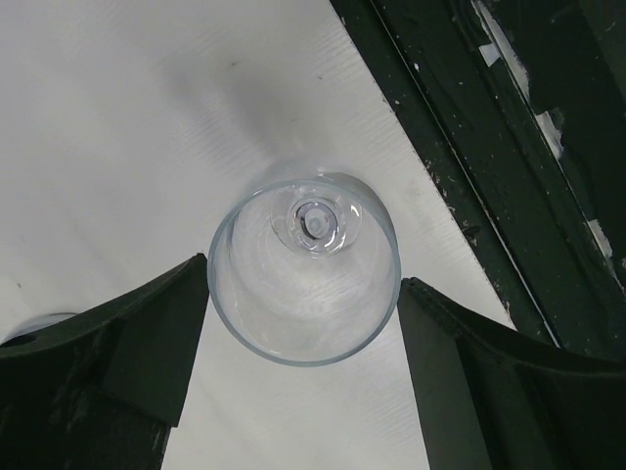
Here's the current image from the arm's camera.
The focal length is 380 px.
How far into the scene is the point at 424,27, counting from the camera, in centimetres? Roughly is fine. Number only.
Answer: 29
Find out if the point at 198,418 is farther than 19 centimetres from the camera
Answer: yes
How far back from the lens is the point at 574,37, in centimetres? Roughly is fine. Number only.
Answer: 28
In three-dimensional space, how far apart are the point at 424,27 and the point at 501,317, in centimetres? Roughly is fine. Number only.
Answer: 24
